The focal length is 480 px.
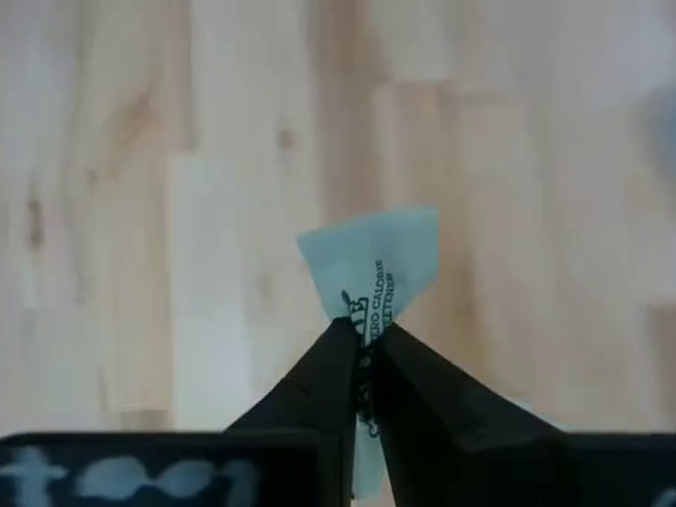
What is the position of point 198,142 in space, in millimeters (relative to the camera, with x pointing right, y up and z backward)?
(-85, 67, -286)

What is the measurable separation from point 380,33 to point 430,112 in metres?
0.06

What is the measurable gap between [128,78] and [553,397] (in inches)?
12.24

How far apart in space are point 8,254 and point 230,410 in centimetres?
16.3

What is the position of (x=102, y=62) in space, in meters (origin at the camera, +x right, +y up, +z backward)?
(-0.149, 0.121, -0.296)

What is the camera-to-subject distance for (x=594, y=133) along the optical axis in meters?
0.28

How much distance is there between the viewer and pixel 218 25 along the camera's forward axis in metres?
0.30

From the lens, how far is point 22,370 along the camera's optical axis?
265 millimetres

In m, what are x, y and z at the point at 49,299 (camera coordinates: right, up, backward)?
(-0.168, -0.027, -0.271)

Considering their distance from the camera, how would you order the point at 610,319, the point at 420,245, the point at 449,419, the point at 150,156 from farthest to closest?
1. the point at 150,156
2. the point at 610,319
3. the point at 420,245
4. the point at 449,419

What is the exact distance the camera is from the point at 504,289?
0.878ft

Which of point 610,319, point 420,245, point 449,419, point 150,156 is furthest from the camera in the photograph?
point 150,156

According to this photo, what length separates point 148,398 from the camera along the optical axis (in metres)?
0.26

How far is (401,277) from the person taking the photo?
0.10 meters

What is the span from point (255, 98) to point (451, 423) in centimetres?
26.5

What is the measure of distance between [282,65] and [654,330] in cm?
26.2

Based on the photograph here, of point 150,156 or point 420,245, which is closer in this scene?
point 420,245

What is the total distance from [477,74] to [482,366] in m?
0.17

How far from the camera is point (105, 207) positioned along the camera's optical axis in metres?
0.28

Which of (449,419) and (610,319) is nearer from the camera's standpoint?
(449,419)

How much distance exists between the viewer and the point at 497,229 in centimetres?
27.4

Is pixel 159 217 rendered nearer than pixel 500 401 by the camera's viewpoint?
No

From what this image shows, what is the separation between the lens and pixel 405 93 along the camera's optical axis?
0.29 metres
